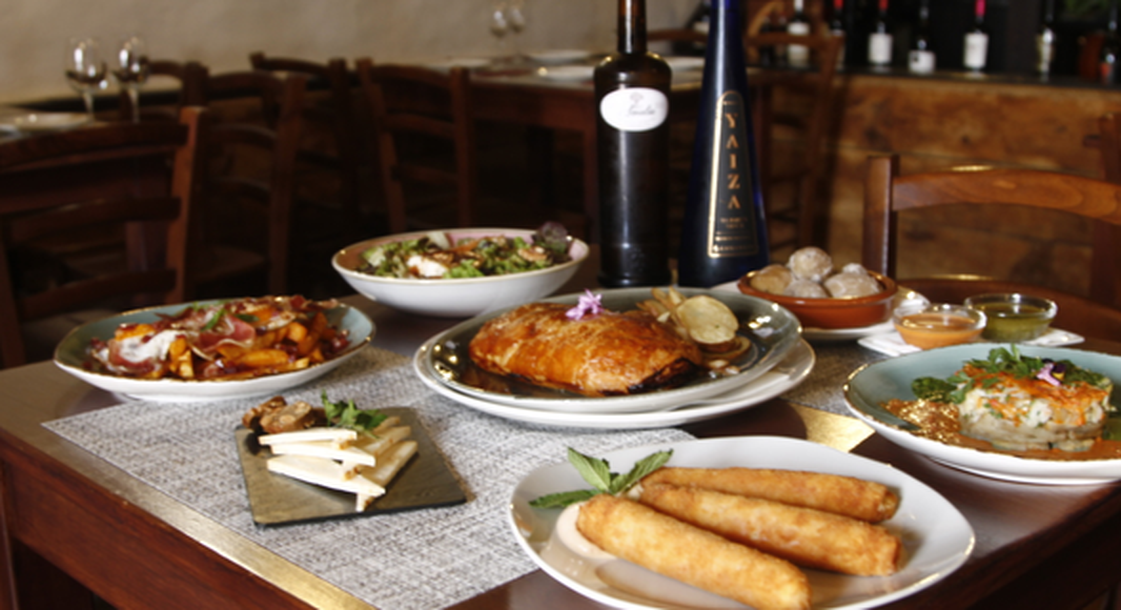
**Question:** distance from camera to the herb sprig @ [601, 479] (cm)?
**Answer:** It's about 90.0 centimetres away.

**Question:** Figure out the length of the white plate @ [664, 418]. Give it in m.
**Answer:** Estimated 0.269 metres.

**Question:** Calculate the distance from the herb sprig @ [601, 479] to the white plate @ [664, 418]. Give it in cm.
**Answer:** Approximately 16.0 centimetres.

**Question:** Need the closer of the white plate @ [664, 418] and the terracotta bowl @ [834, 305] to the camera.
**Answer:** The closer one is the white plate.

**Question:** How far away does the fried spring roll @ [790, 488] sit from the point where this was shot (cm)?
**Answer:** Roughly 88.2 centimetres from the viewpoint.

